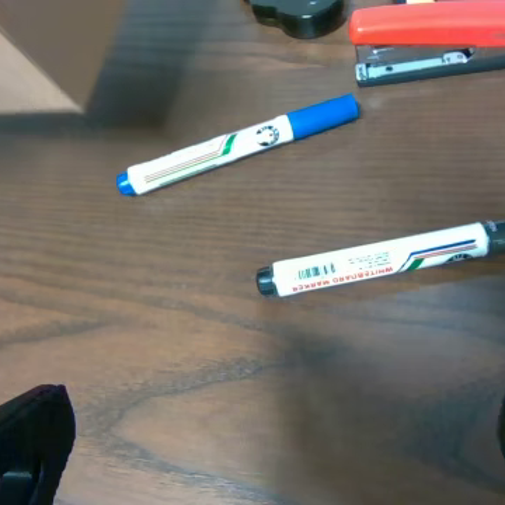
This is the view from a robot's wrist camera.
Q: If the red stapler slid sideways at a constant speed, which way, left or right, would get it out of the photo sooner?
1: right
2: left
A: 1
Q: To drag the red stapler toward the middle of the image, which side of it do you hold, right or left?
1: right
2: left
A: 2
